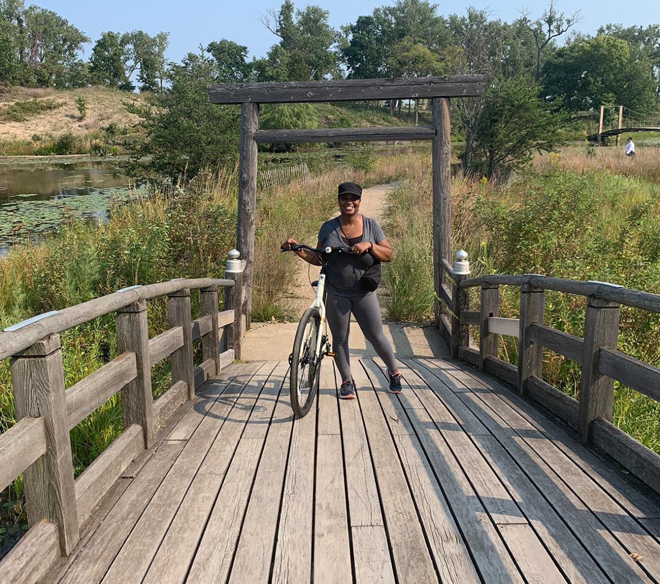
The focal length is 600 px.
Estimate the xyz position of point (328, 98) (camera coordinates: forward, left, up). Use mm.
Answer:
(6945, 22, 2244)

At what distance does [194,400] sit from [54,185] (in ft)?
74.3

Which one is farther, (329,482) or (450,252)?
(450,252)

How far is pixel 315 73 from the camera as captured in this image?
258 feet

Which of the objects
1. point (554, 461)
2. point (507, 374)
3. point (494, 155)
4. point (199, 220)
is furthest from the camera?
point (494, 155)

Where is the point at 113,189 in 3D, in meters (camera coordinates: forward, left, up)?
(22.09, 7.98, 3.79)

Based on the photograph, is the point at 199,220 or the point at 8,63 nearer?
the point at 199,220

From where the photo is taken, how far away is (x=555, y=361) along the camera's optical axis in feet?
17.9

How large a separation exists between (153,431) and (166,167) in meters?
13.0

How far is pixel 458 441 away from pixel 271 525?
1.40 metres

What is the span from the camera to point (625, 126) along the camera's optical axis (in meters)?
46.7

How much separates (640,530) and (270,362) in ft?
12.5

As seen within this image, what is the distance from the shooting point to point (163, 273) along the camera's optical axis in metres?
7.51

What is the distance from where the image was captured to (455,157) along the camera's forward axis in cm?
2328

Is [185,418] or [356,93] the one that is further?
[356,93]

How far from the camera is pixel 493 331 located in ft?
17.0

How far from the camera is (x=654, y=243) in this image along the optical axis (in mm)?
8039

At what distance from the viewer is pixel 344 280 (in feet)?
13.5

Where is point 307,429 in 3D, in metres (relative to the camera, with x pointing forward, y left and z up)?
(3.73, 0.14, -0.86)

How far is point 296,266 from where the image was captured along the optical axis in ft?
34.6

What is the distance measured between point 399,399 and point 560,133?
15.1 metres

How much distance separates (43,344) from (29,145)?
47.6m

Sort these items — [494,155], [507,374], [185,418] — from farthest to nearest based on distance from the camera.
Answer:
[494,155] > [507,374] > [185,418]
